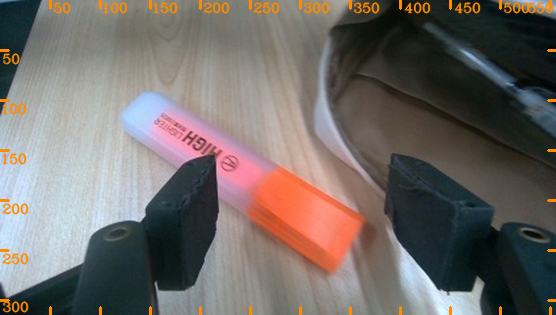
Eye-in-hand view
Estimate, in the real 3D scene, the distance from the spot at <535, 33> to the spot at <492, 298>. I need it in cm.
7.5

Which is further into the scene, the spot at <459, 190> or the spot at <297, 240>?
spot at <297, 240>

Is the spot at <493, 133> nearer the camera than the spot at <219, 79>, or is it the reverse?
spot at <493, 133>

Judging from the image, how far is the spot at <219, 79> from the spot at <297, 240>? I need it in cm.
9.8

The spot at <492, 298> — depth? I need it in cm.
6.1

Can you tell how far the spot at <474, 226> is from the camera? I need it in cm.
6.5

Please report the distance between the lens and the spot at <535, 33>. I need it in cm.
8.2

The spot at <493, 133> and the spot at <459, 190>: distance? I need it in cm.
6.9

